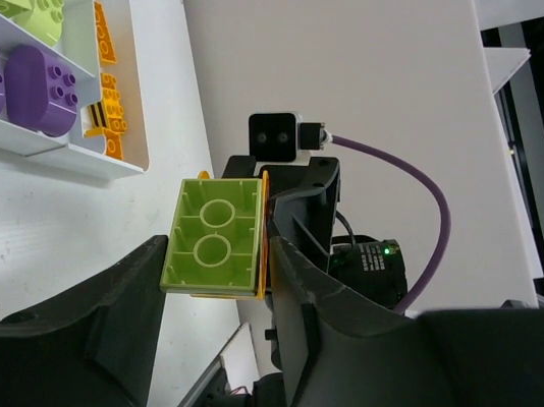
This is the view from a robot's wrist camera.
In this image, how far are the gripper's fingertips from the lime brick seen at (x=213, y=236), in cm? 0.6 centimetres
